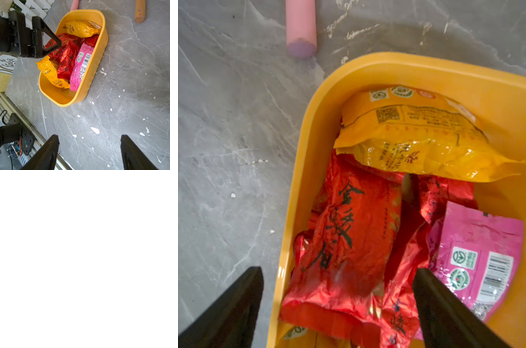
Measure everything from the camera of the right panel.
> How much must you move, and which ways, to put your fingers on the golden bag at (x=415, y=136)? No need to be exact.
right by 5 cm, up by 5 cm and forward by 4 cm
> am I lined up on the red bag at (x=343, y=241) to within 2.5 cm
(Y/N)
Y
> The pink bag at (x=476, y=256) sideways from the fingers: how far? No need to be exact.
right by 10 cm
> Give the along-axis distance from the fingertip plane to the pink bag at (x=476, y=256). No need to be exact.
3 cm
